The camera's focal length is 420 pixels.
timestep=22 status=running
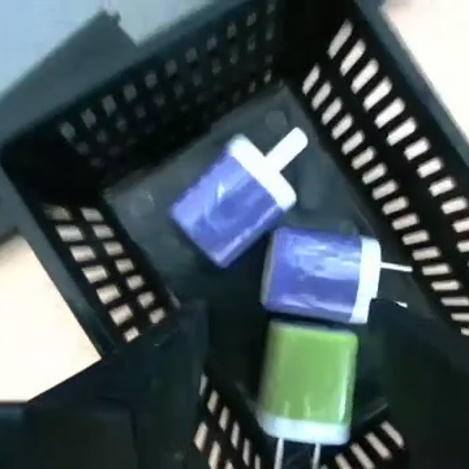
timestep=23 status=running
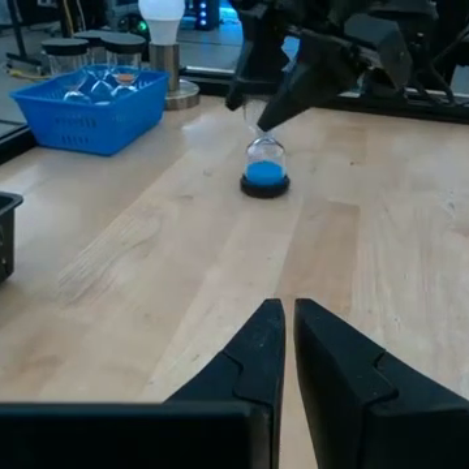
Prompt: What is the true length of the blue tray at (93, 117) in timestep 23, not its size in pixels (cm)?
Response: 15.8

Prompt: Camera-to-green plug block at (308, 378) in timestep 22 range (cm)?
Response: 12.3

